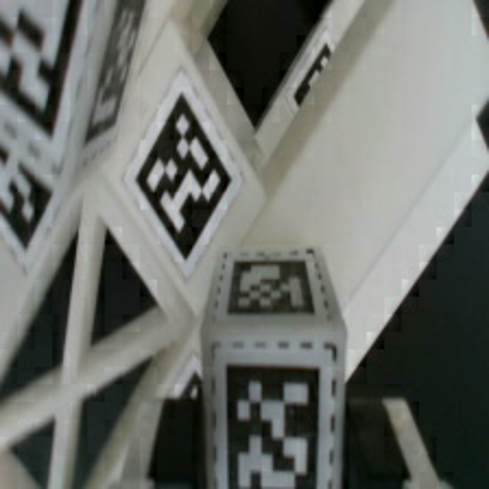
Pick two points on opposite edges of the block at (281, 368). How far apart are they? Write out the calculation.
Real size ~ 2.8 cm
Endpoints: (204, 368), (343, 368)
Apparent size = 343 - 204 = 139 px
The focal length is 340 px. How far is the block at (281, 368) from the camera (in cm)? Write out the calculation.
Depth = focal length * real size / apparent size = 340 * 2.8 / 139 = 6.8 cm
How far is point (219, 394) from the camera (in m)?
0.071
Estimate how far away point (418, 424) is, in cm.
23.9
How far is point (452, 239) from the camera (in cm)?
21.9
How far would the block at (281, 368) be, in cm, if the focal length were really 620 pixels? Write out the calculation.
Depth = focal length * real size / apparent size = 620 * 2.8 / 139 = 12.5 cm
